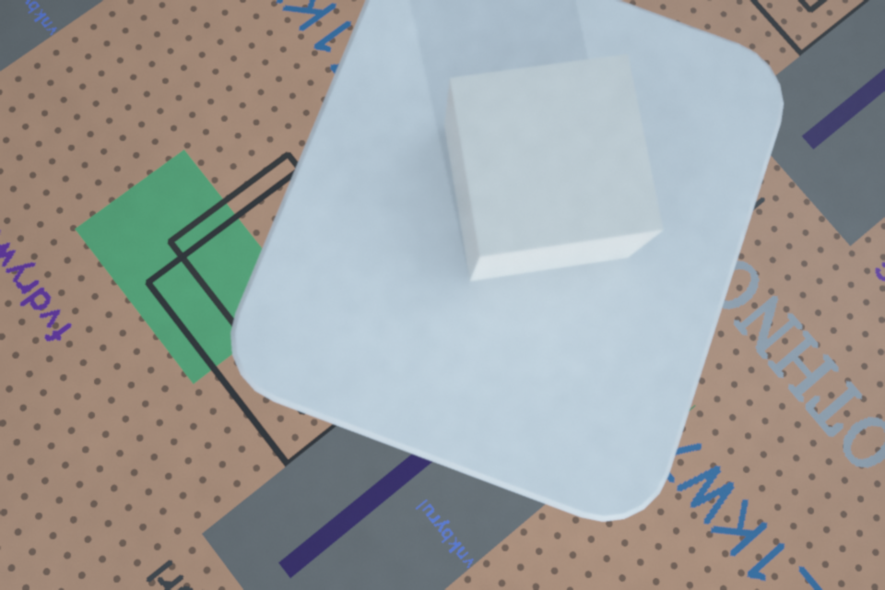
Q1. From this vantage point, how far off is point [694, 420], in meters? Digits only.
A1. 0.34

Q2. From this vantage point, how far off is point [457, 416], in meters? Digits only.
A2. 0.15

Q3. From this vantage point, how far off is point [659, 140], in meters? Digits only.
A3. 0.16

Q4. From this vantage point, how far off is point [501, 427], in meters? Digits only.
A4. 0.15

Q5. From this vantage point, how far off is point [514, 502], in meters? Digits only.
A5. 0.33

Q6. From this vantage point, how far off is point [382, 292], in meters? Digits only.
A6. 0.15

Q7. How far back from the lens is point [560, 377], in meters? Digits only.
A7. 0.15

